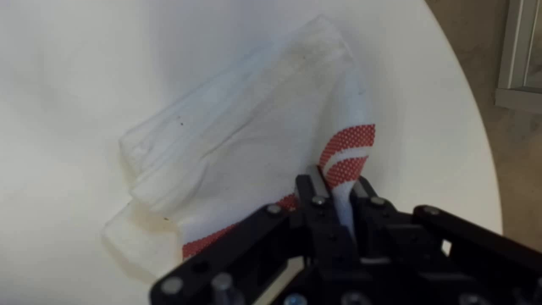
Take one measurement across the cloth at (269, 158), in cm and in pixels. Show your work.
Actual span ≈ 17.9 cm
Endpoints: (113, 245), (369, 104)
Span in the image = sqrt((369 - 113)^2 + (245 - 104)^2) = 292 px
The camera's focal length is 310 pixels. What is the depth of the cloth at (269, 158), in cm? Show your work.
Depth = focal length * actual span / span in the image = 310 * 17.9 / 292 = 19.0 cm
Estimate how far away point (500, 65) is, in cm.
104.2
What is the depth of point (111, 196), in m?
0.194
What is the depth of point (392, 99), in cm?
21.6
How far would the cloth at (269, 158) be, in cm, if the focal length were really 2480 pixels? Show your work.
Depth = focal length * actual span / span in the image = 2480 * 17.9 / 292 = 152.0 cm
